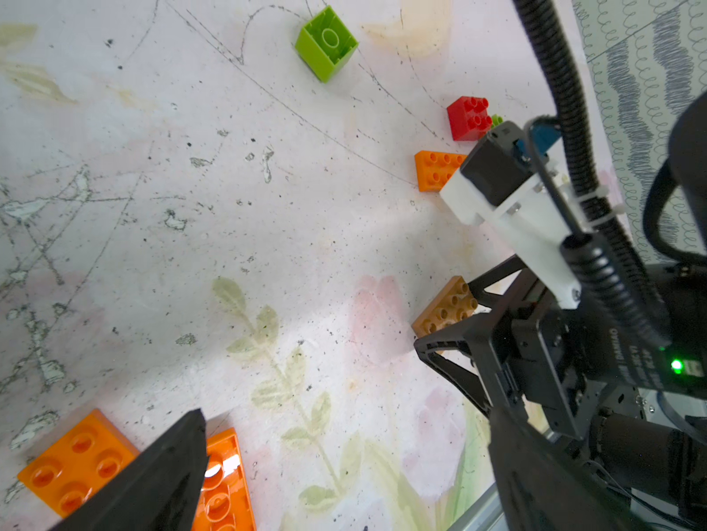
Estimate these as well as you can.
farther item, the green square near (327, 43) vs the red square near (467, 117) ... the red square
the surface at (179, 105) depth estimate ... 0.18 m
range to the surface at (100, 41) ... 0.16 m
